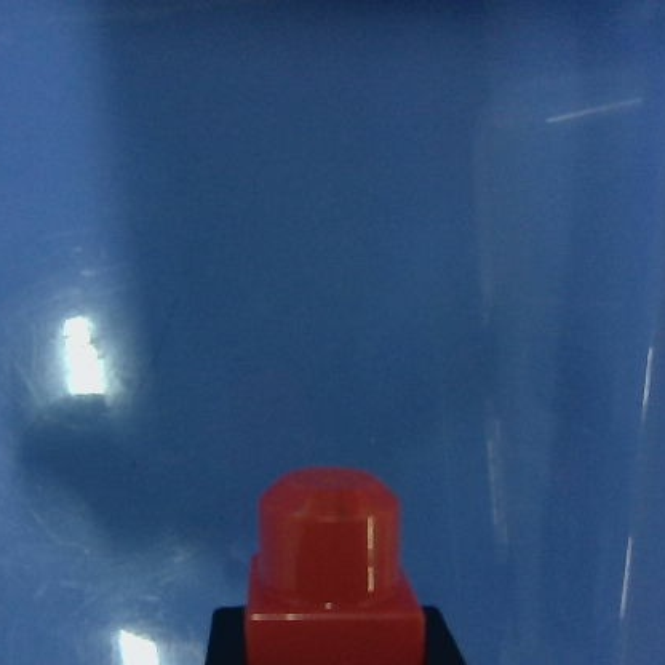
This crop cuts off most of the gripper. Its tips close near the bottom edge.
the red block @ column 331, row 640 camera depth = 0.129 m
